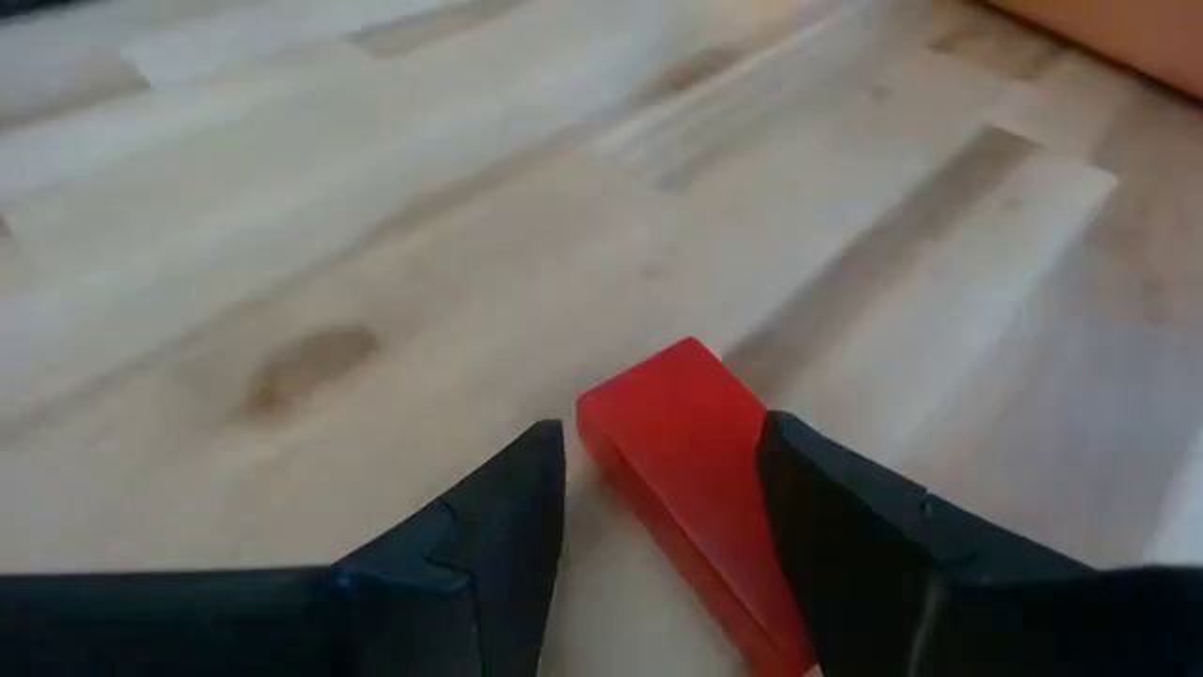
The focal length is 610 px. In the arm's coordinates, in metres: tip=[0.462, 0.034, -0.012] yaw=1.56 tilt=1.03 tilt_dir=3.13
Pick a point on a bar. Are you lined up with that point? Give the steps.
Bar: at (696, 478)
Where the gripper would land if it went straight down: (672, 445)
Offset right in the image ≈ 0.003 m
Offset up in the image ≈ -0.008 m
Image right, in the arm's axes = (cos(yaw), sin(yaw)) = (cos(1.56), sin(1.56)) = (0.011, 1.000)
Image up, in the arm's axes = (-sin(yaw), cos(yaw)) = (-1.000, 0.011)
Move = offset right · image right + offset up · image up = 0.003 · (0.011, 1.000) + (-0.008) · (-1.000, 0.011) = (0.008, 0.003) m
New position = tip + move = (0.462, 0.034) + (0.008, 0.003) = (0.470, 0.037) m
Distance to move = √(0.008² + 0.003²) = 0.009 m
Lined up (within 0.02 m)? 0.009 < 0.02, so yes
